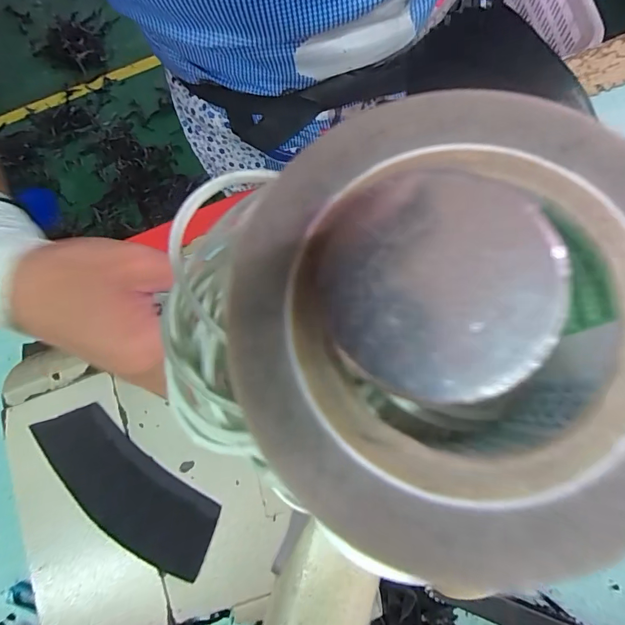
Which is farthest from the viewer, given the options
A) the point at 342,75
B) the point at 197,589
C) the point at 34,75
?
the point at 34,75

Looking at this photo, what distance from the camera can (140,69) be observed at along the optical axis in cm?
148.6

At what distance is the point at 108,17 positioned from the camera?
1.55 metres

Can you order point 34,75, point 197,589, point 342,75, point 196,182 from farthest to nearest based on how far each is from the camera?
point 34,75 → point 196,182 → point 342,75 → point 197,589

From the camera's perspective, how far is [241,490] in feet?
0.86

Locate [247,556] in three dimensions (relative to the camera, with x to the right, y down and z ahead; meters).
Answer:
(-0.043, 0.161, 0.254)

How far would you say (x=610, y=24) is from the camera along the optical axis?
4.730ft

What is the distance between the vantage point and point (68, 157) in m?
1.44

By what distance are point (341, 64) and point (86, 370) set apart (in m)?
0.29

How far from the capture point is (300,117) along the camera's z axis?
321 mm

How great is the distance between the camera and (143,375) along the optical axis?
20.7 centimetres

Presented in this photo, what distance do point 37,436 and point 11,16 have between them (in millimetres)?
2132

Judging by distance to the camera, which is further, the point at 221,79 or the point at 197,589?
the point at 221,79

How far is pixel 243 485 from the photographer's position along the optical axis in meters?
0.26

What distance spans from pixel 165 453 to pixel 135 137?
1.48 m

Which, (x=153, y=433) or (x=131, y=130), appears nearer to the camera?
(x=153, y=433)

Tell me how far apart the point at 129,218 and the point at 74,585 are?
4.281 ft

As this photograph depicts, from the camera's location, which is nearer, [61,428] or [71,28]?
[61,428]

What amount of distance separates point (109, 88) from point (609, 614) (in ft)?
6.34

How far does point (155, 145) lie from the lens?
1.39 m

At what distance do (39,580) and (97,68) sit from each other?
1827mm

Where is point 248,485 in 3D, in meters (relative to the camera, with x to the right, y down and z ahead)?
(-0.044, 0.117, 0.261)

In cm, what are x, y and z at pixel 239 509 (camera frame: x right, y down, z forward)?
(-4.9, 13.3, 25.9)
